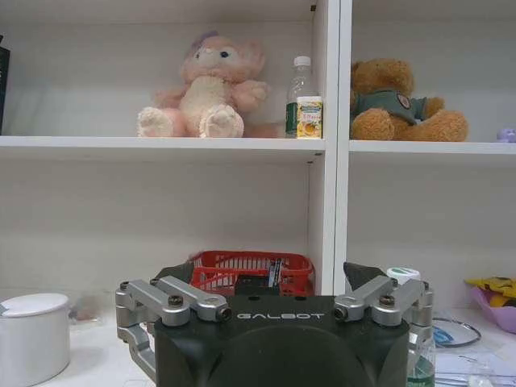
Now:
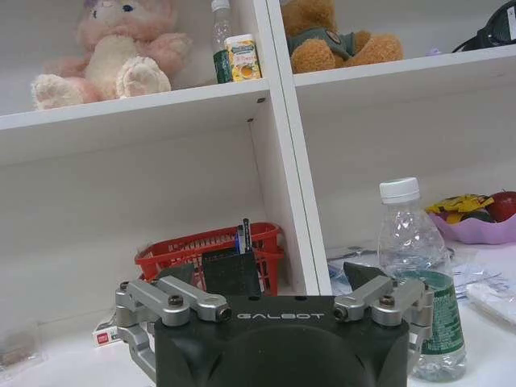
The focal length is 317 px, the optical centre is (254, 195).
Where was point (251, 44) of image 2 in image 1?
[318, 105]
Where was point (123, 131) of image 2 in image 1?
[199, 156]
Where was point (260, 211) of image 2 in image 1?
[302, 245]
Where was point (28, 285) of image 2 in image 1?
[103, 259]
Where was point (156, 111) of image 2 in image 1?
[227, 150]
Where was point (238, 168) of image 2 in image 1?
[291, 201]
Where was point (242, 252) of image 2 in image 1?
[270, 286]
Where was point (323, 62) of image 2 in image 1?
[381, 132]
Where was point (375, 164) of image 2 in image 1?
[426, 224]
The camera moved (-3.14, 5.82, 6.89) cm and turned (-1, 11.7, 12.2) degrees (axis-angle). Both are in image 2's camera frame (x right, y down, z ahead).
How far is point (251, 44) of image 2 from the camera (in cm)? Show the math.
Match in image 1: (318, 105)
Lens distortion: small
Without the rotation = (318, 105) rotated by (1, -11.7, -12.2) degrees = (232, 96)
Parallax in y = 96 - 44 = 52 px
Pixels from centre = 96 - 195 = -99 px
Depth = (focal length * move down - pixels from centre * move ahead) / parallax = (317 * 5.82 - (-99) * 6.89) / 52 = (1844.94 - (-682.11)) / 52 = 2527.05 / 52 = 48.6 cm
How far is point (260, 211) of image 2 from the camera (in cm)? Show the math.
Match in image 1: (302, 245)
Lens distortion: small
Without the rotation = (302, 245) rotated by (1, -11.7, -12.2) degrees = (246, 234)
Parallax in y = 234 - 211 = 23 px
Pixels from centre = 234 - 195 = 39 px
Depth = (focal length * move down - pixels from centre * move ahead) / parallax = (317 * 5.82 - 39 * 6.89) / 23 = (1844.94 - 268.71) / 23 = 1576.23 / 23 = 68.5 cm
